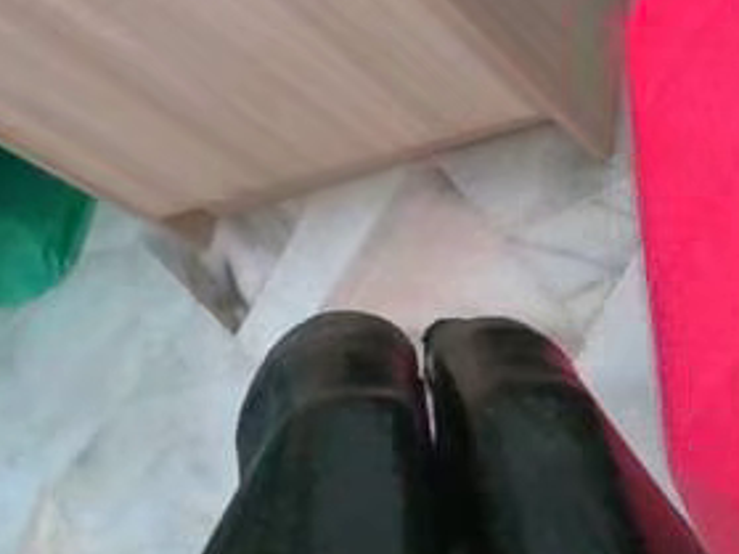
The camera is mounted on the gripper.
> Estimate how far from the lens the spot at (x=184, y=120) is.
1.054 m
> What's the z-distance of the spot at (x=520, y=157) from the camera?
1.057 m
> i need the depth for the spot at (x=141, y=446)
1.286 m
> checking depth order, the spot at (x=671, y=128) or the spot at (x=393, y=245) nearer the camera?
the spot at (x=671, y=128)
